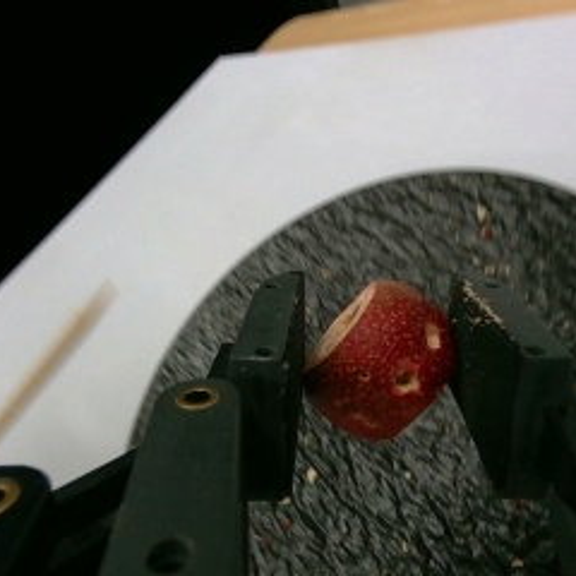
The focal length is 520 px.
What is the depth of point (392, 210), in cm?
23.6
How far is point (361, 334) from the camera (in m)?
0.09
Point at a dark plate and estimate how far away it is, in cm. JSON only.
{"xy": [394, 510], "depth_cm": 16.1}
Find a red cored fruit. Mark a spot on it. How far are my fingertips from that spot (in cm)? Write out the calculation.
Where the fingertips would meet: at (381, 318), depth ≈ 11.2 cm
Red cored fruit: at (385, 356), depth ≈ 9.0 cm
Forward = object depth - fingertip depth = 9.0 - 11.2 = -2.2 cm
Right of the fingertips ≈ -0.1 cm
Down from the fingertips ≈ 0.5 cm
Total distance = √(forward² + right² + down²) = √((-2.2)² + (-0.1)² + 0.5²) = 2.3 cm
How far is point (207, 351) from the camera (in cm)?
24.0
